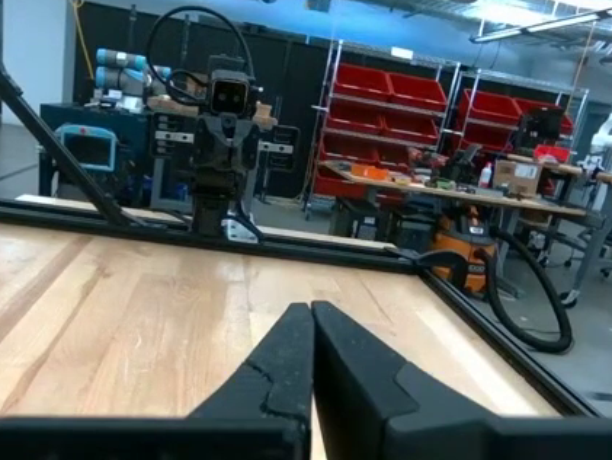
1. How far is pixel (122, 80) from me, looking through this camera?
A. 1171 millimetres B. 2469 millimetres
B
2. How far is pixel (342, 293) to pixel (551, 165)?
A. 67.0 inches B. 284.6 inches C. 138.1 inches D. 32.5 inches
C
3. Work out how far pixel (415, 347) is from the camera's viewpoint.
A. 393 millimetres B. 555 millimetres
B
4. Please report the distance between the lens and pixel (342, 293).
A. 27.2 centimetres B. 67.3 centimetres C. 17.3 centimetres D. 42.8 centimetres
B
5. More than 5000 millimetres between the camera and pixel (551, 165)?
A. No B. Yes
A
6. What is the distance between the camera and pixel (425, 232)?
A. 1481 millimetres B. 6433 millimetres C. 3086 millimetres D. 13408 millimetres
C
